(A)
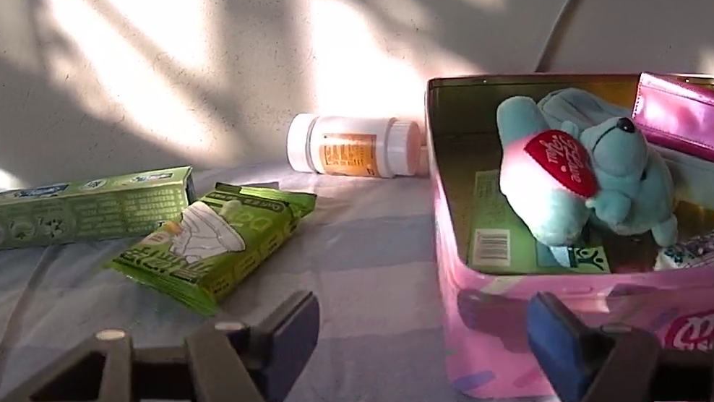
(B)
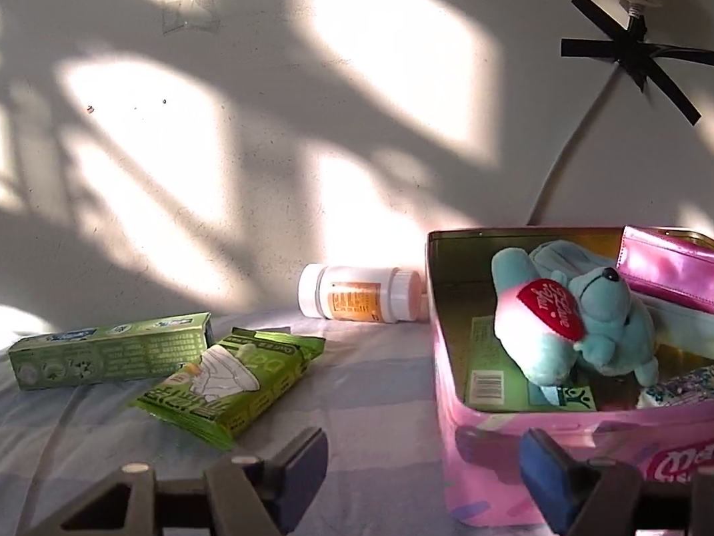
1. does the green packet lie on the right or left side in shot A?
left
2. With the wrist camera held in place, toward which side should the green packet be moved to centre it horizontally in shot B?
right
